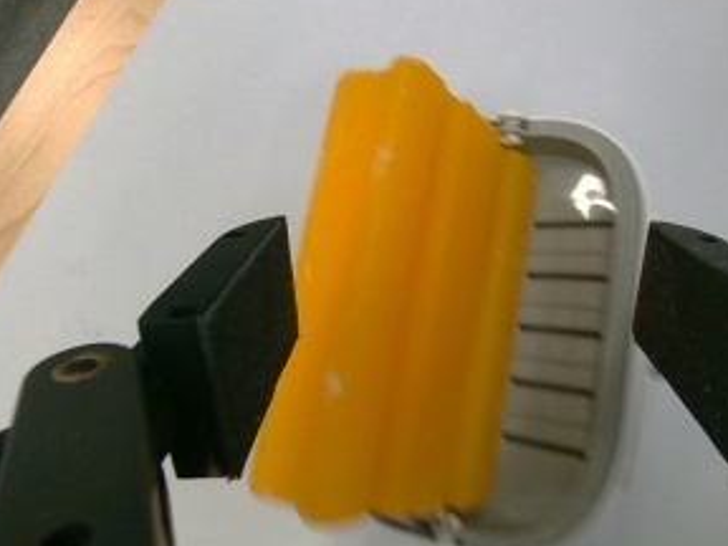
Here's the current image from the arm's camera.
1. The point at (89, 150) is how far from the camera?
(A) 3.6 inches
(B) 6.0 inches
(C) 10.1 inches
(D) 2.2 inches
C
2. The point at (269, 289) or the point at (509, 527), farther from camera?
(A) the point at (509, 527)
(B) the point at (269, 289)
A
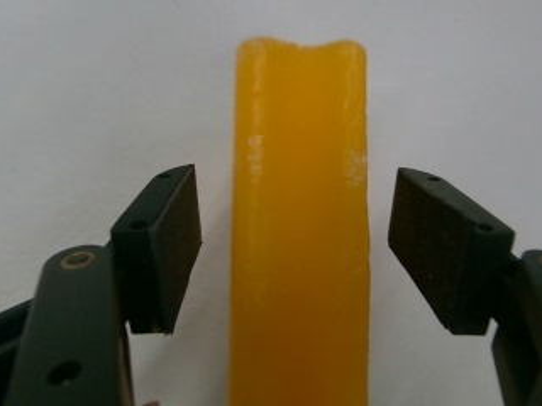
3. The point at (480, 374) is how far from the camera?
(A) 5.5 inches
(B) 10.0 inches
A
4. The orange soap bar at (300, 229) or the point at (224, 136), farther from camera?
(A) the point at (224, 136)
(B) the orange soap bar at (300, 229)
A
